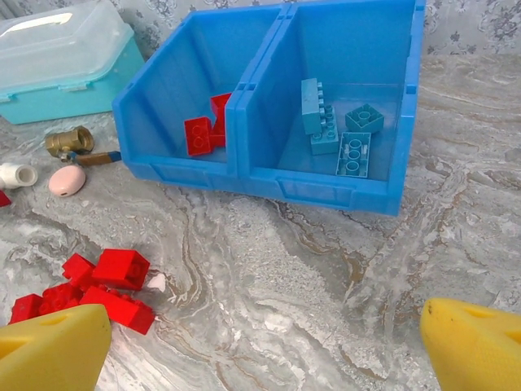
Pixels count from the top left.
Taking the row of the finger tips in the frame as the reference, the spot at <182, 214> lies above it.
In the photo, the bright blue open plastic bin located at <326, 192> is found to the right of the gripper.
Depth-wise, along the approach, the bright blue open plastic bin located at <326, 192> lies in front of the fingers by 201 mm.
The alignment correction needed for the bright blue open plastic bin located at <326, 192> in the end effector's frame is 60 mm to the right and 52 mm down.
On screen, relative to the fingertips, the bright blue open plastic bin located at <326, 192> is higher.
